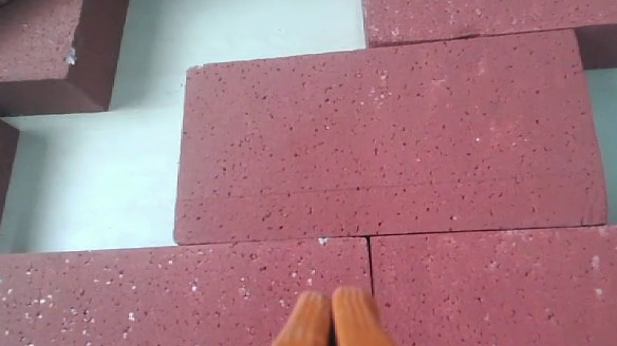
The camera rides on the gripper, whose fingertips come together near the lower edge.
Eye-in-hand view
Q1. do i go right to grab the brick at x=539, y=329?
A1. Yes

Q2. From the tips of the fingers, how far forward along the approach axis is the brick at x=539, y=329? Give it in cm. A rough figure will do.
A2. Approximately 11 cm.

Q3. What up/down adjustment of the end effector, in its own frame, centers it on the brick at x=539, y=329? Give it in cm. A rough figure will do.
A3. 8 cm down.

